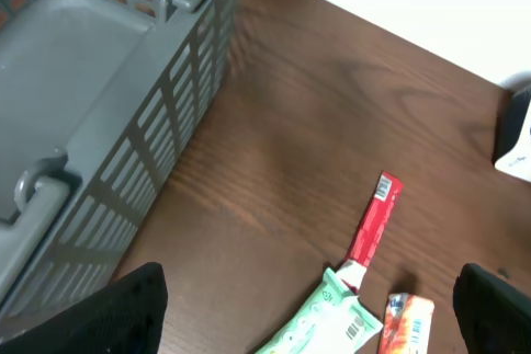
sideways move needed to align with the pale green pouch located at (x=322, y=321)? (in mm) right by 15 millimetres
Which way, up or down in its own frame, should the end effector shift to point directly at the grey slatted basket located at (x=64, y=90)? down
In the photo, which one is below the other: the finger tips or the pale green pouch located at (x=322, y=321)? the pale green pouch located at (x=322, y=321)
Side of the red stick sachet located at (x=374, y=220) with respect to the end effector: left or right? right
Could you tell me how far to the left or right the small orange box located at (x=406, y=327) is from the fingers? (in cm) right by 10.1 centimetres
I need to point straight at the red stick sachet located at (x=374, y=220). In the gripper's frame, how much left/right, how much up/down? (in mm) right by 82 millimetres / down by 188 millimetres
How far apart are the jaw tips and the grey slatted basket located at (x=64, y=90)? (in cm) 42.1 centimetres
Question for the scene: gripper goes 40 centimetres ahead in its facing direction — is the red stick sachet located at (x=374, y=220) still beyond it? no
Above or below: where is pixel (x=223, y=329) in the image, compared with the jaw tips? below
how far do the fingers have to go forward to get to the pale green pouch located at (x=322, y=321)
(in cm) 18.4 centimetres
